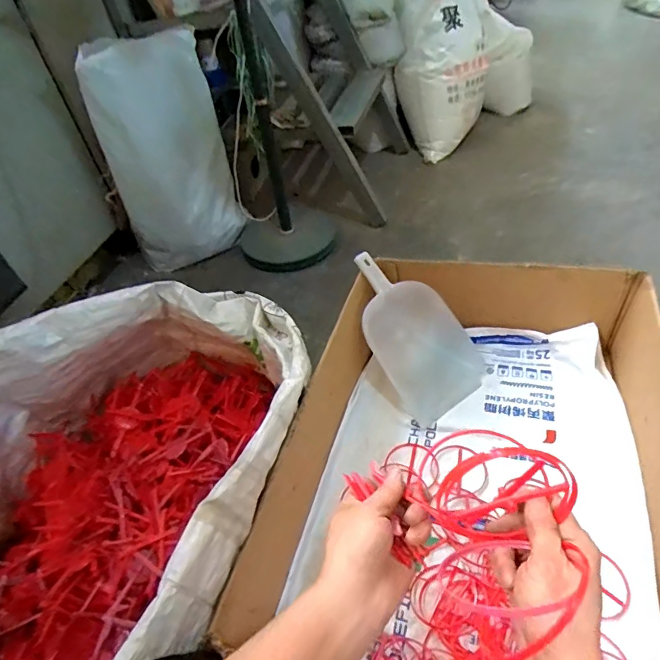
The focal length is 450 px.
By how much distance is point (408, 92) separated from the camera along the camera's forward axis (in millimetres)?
1599

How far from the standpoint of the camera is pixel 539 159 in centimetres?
158.5

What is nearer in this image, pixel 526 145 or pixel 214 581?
pixel 214 581

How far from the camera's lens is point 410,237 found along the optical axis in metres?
1.371

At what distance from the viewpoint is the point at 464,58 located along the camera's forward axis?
1.533 metres

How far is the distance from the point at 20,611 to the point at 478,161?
5.585 ft

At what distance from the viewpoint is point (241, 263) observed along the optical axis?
4.292ft

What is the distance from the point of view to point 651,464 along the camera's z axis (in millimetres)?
598

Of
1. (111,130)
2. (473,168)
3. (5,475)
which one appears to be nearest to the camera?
(5,475)

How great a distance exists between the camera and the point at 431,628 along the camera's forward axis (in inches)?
22.65

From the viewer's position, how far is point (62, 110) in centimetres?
115.2

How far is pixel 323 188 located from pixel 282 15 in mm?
561

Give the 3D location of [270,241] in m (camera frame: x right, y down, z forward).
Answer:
(-0.180, -0.268, 1.350)

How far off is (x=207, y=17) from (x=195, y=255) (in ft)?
2.006

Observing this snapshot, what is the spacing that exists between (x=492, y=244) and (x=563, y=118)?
32.28 inches

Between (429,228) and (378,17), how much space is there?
72.5 centimetres

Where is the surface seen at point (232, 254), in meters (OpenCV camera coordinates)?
(-0.288, -0.224, 1.326)

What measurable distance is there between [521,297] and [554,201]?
816 mm

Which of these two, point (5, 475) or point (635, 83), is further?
point (635, 83)

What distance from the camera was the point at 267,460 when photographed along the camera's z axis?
54.5 centimetres

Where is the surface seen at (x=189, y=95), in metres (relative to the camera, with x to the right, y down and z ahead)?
(-0.360, -0.601, 1.146)

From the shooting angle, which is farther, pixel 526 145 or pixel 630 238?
pixel 526 145

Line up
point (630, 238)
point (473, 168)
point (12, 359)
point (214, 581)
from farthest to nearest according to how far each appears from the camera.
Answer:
1. point (473, 168)
2. point (630, 238)
3. point (12, 359)
4. point (214, 581)
